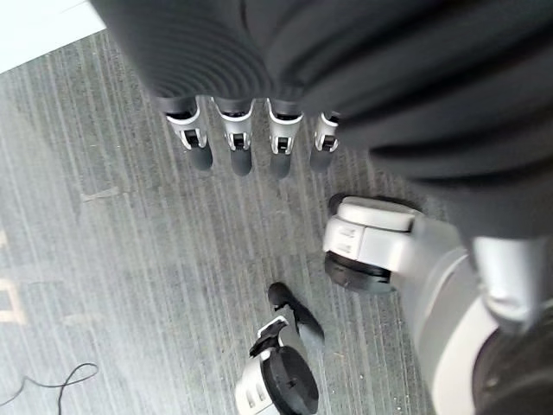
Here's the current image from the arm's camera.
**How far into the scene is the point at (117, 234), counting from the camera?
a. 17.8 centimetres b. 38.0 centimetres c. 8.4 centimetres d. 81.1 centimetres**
d

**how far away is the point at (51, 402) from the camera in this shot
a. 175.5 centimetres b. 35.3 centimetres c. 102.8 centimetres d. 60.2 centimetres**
c

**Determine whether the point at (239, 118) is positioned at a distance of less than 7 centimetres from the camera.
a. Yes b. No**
b

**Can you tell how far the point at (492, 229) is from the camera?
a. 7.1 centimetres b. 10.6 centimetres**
b

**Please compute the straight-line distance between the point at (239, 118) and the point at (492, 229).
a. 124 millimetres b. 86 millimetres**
a

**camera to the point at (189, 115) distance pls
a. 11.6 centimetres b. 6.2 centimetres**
a

